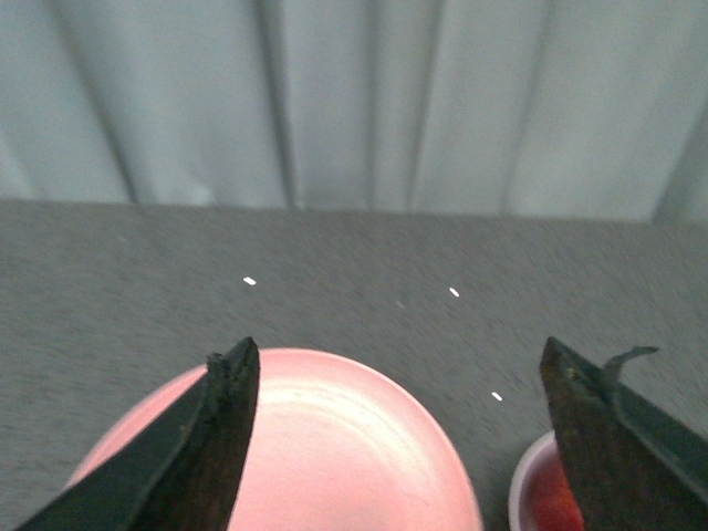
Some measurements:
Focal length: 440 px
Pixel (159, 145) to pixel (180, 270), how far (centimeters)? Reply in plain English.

Going straight from pixel (159, 145) to pixel (180, 270) covers 14.4 cm.

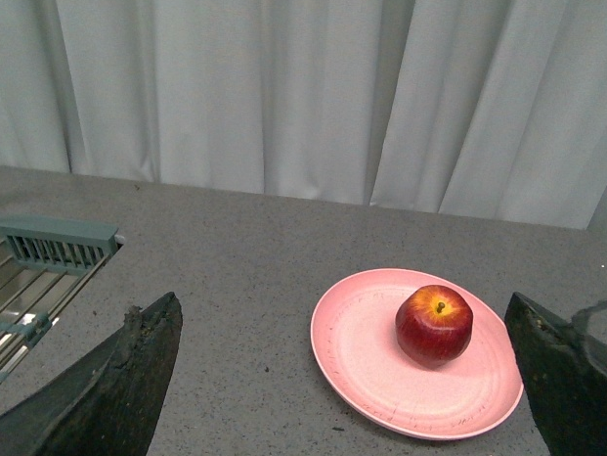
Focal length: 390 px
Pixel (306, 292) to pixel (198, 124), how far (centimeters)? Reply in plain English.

Going straight from pixel (306, 292) to pixel (198, 124) covers 36.6 cm.

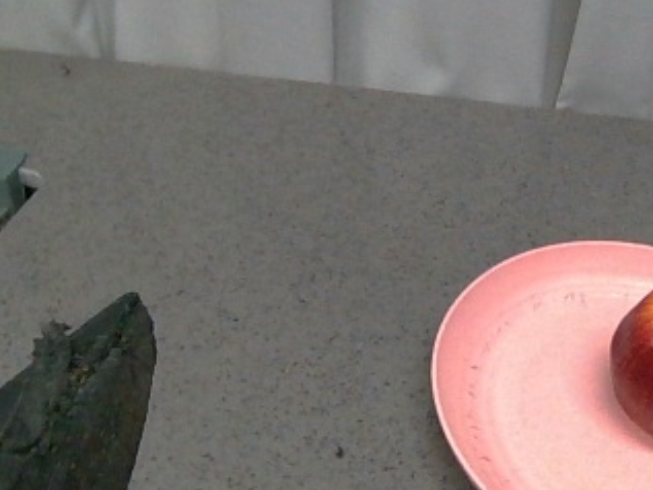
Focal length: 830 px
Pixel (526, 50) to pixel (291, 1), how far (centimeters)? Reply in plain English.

Going straight from pixel (526, 50) to pixel (291, 1) covers 20.4 cm.

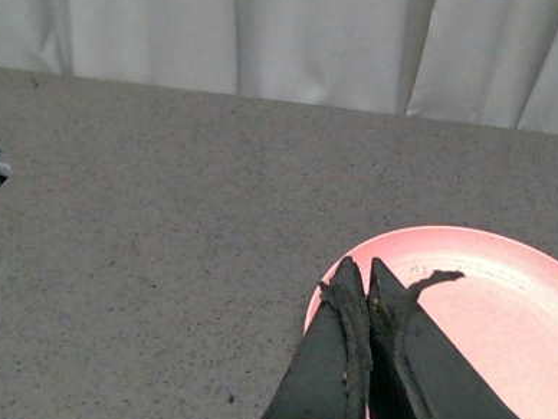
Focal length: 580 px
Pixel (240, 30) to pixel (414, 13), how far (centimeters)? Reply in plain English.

Going straight from pixel (240, 30) to pixel (414, 13) covers 19.3 cm.

